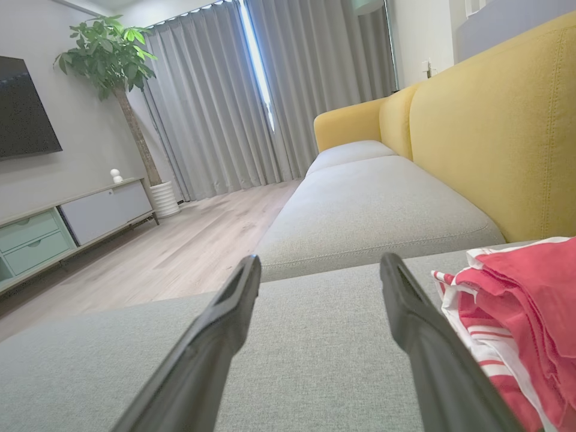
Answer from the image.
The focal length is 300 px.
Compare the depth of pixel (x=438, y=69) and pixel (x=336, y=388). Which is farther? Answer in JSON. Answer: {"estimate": "pixel (x=438, y=69)"}
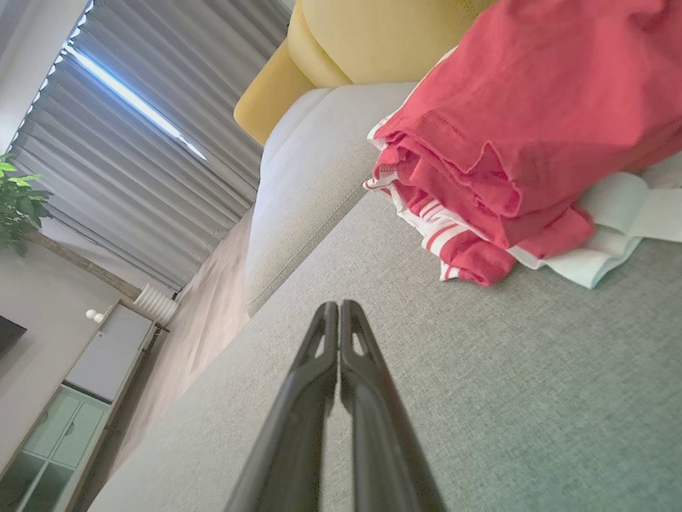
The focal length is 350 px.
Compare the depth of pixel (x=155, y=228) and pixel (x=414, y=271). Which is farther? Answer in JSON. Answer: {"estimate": "pixel (x=155, y=228)"}
